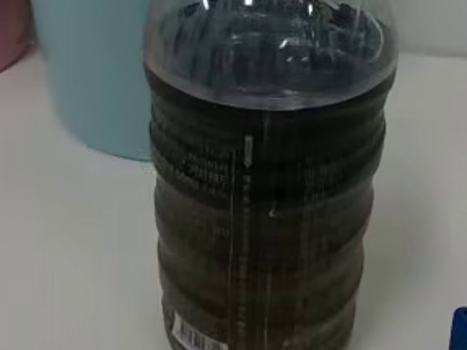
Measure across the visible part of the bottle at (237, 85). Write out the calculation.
Real size ≈ 6.2 cm
Edge pixels: (150, 85), (391, 85)
Apparent size = 391 - 150 = 241 px
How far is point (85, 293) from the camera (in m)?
0.260
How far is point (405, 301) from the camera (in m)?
0.255
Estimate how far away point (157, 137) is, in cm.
17.8
